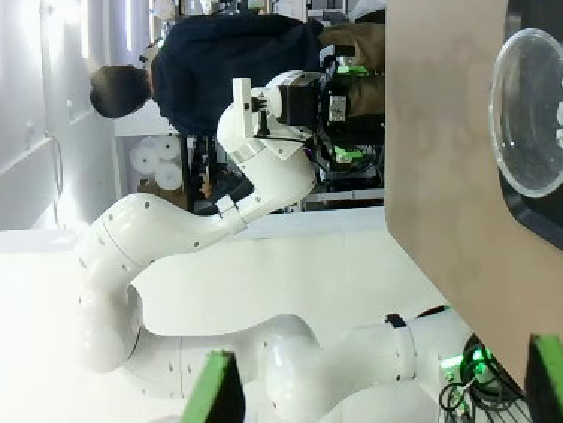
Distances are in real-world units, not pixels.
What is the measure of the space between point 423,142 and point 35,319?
5.516 feet

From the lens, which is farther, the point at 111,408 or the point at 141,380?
the point at 111,408

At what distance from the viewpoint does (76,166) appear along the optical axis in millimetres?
4546

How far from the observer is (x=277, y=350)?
870 millimetres

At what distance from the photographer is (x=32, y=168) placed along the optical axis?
11.925 feet

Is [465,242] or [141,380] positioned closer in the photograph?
[465,242]

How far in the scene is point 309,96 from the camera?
655 millimetres

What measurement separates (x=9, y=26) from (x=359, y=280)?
289.5cm

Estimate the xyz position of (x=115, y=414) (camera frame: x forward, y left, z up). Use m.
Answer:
(2.071, 0.705, -0.843)

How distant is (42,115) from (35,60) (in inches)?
16.78

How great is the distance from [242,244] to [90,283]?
3.756 ft

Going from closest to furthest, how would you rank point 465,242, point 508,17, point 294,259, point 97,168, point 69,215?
point 508,17 → point 465,242 → point 294,259 → point 69,215 → point 97,168

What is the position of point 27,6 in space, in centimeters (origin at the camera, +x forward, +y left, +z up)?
(345.0, 189.6, 145.8)

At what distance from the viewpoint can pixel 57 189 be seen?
4.085 m

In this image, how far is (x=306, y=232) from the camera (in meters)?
1.950

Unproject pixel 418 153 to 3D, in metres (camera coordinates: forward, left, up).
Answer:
(0.831, -0.218, 0.092)

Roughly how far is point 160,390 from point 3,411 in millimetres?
1635

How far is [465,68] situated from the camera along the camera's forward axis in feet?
2.101

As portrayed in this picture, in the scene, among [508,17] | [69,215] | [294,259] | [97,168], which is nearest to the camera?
[508,17]

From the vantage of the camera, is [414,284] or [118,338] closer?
[118,338]

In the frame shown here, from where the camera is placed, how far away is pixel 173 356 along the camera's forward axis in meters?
0.835

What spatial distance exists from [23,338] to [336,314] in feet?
4.078

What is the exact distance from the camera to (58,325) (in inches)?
75.44
